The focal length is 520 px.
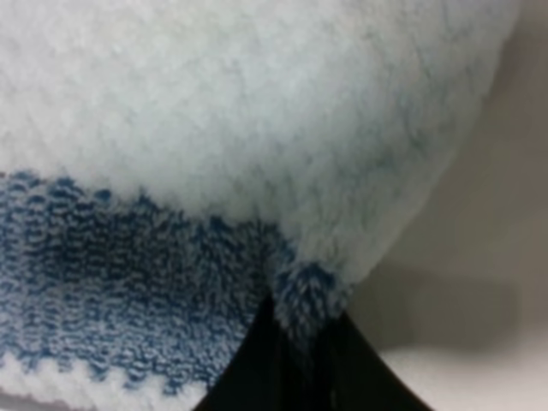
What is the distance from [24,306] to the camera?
0.125 meters

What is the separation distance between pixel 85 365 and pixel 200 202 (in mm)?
53

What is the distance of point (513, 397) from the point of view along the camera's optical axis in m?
0.113

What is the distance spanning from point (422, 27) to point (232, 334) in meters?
0.075

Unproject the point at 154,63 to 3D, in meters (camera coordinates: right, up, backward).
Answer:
(-0.023, 0.027, -0.103)

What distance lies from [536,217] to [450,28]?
40 mm

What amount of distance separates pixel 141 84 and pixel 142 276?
4.3cm

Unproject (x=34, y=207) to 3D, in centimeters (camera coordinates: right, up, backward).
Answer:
(-5.2, -0.1, -11.6)

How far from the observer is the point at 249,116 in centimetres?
10.3

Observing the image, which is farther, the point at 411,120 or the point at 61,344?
the point at 61,344

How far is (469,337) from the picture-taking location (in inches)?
4.38

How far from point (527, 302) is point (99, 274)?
0.092 metres

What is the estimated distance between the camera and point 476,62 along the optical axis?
0.096m

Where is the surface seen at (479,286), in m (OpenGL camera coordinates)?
(0.042, -0.017, -0.108)

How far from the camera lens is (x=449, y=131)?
10.0cm

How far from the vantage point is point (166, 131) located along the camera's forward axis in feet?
0.348

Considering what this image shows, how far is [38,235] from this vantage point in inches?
4.64

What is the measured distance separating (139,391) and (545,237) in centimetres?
9.7

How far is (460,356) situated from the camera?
11.3 centimetres

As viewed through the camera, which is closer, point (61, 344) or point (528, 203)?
point (528, 203)
